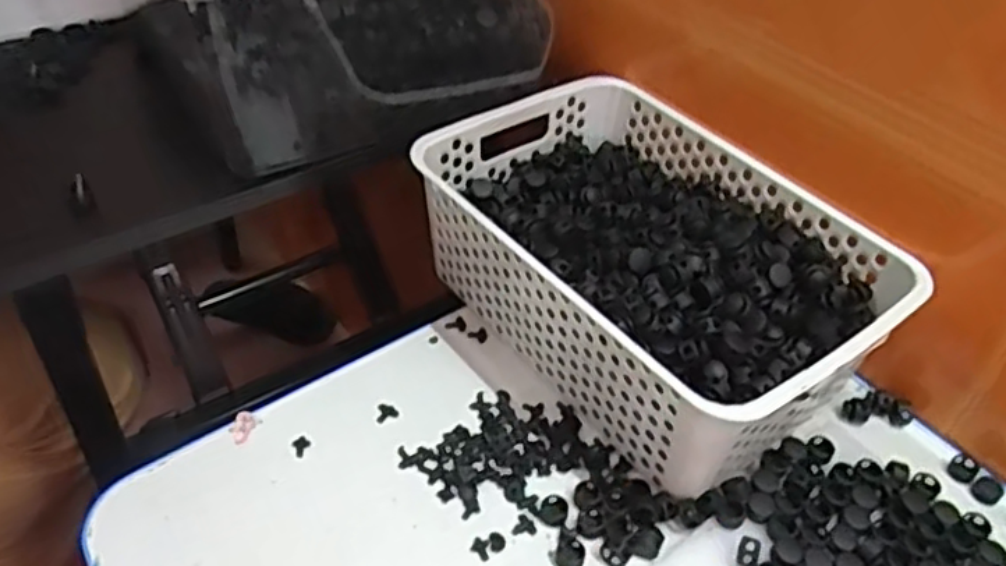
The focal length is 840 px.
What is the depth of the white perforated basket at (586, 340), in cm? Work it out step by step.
Edges: (462, 119), (794, 432)
Actual size ≈ 32.2 cm
Size in the image = √((794 − 462)² + (432 − 119)²) = 456 px
Depth = focal length × actual size / size in the image = 840 × 32.2 / 456 = 59.3 cm
